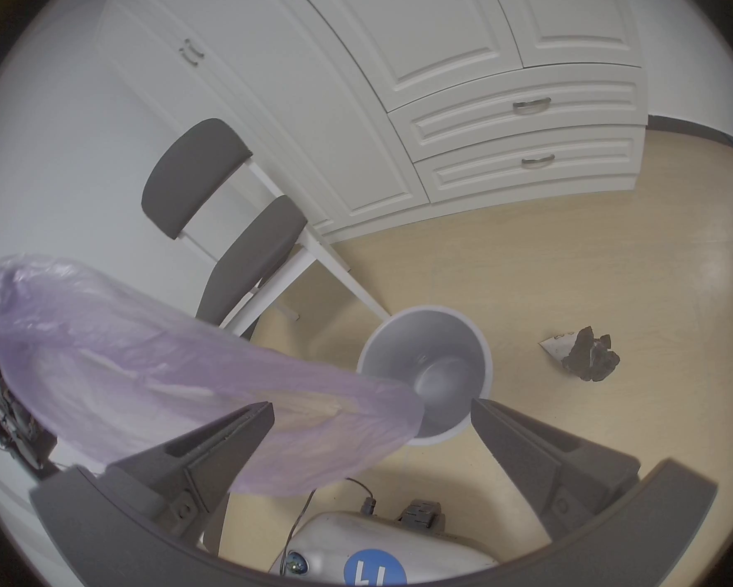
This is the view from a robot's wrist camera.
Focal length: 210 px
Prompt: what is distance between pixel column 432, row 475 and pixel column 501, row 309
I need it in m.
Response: 0.450 metres

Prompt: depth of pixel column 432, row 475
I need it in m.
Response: 0.392 metres

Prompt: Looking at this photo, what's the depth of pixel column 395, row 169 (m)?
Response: 0.687 metres

